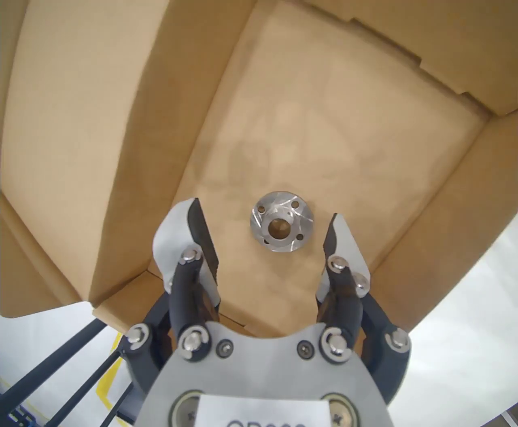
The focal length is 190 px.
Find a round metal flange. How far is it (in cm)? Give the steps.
Position in the image: (281, 218)
Edge pixels: (250, 221), (313, 221)
Apparent span = 313 - 250 = 63 px
Physical span ≈ 5.6 cm
Depth = focal length × physical span / apparent span = 190 × 5.6 / 63 = 16.9 cm
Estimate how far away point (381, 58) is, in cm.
13.5
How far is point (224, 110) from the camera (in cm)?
16.2
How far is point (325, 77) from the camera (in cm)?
14.4
